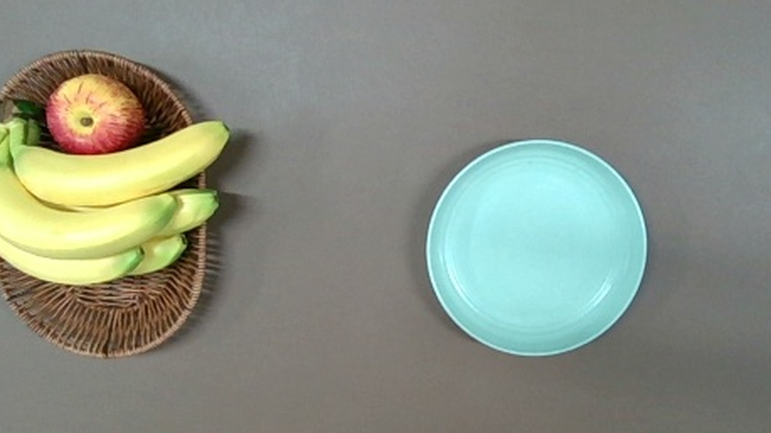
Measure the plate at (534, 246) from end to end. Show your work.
Real size ≈ 19.9 cm
Opposite edges: (426, 248), (647, 248)
Size in the image = 647 - 426 = 221 px
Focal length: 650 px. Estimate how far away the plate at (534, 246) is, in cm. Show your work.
Depth = focal length · real size / size in the image = 650 · 19.9 / 221 = 58.5 cm
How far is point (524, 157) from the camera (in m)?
0.591
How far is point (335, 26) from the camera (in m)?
0.587
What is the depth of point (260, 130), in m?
0.604
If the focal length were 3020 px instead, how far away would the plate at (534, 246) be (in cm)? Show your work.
Depth = focal length · real size / size in the image = 3020 · 19.9 / 221 = 271.9 cm
